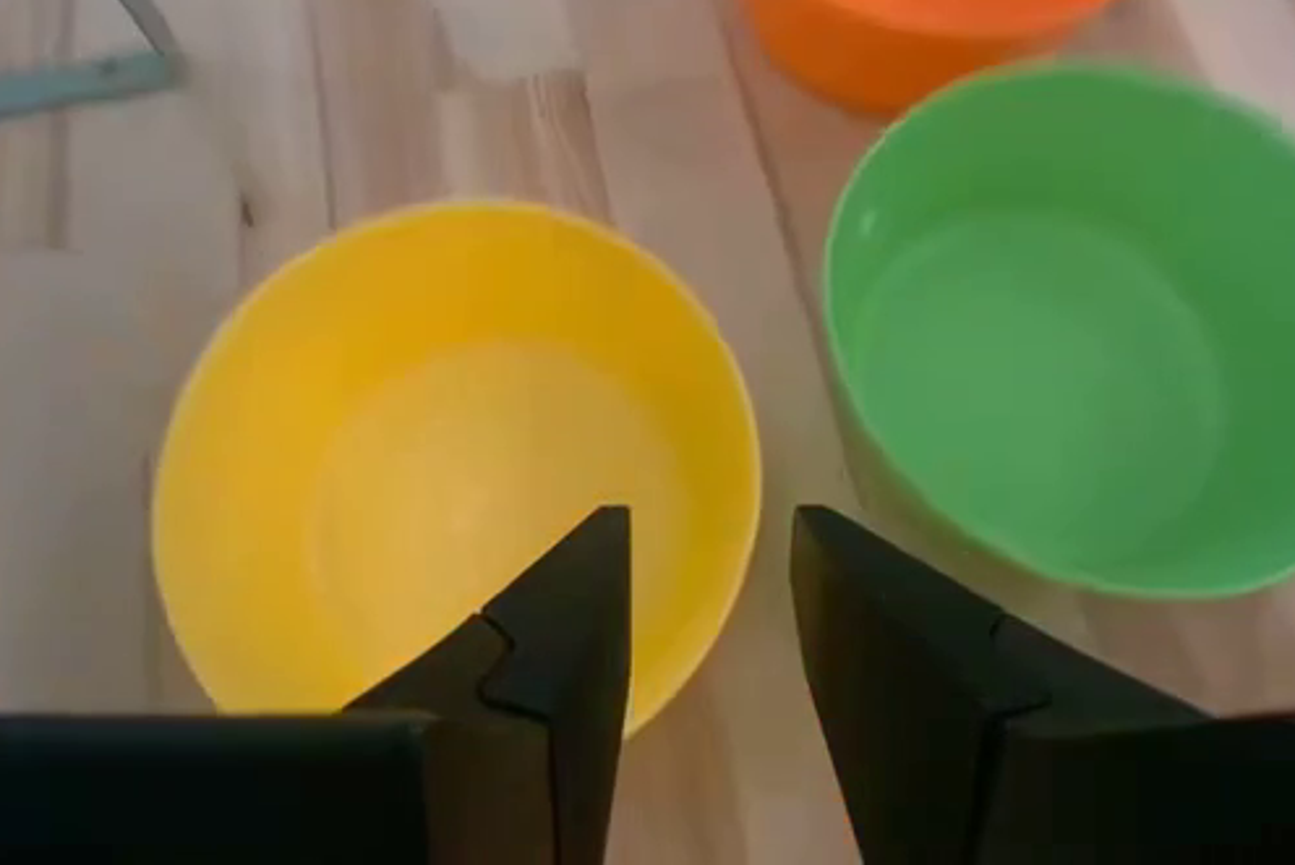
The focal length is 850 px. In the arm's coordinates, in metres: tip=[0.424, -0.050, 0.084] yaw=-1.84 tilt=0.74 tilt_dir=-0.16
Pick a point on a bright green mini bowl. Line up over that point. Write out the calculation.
Bright green mini bowl: at (1123, 317)
Spot straight below the gripper: (724, 617)
Error right in the picture: about 0.102 m
Error up in the picture: about 0.076 m
Picture right, in the arm's axes = (cos(yaw), sin(yaw)) = (cos(-1.84), sin(-1.84)) = (-0.266, -0.964)
Picture up, in the arm's axes = (-sin(yaw), cos(yaw)) = (0.964, -0.266)
Move = error right * picture right + error up * picture up = 0.102 * (-0.266, -0.964) + 0.076 * (0.964, -0.266) = (0.046, -0.119) m
Goal = tip + move = (0.424, -0.050) + (0.046, -0.119) = (0.470, -0.169) m
Length of the move = sqrt(0.046^2 + (-0.119)^2) = 0.128 m
Lined up to begin with (within 0.02 m)? 0.128 >= 0.02, so no
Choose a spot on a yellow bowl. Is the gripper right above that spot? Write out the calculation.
Yellow bowl: at (468, 382)
Spot straight below the gripper: (724, 617)
Error right in the picture: about -0.063 m
Error up in the picture: about 0.063 m
Picture right, in the arm's axes = (cos(yaw), sin(yaw)) = (cos(-1.84), sin(-1.84)) = (-0.266, -0.964)
Picture up, in the arm's axes = (-sin(yaw), cos(yaw)) = (0.964, -0.266)
Move = error right * picture right + error up * picture up = -0.063 * (-0.266, -0.964) + 0.063 * (0.964, -0.266) = (0.077, 0.044) m
Goal = tip + move = (0.424, -0.050) + (0.077, 0.044) = (0.501, -0.006) m
Length of the move = sqrt(0.077^2 + 0.044^2) = 0.089 m
Lined up (within 0.02 m)? 0.089 >= 0.02, so no
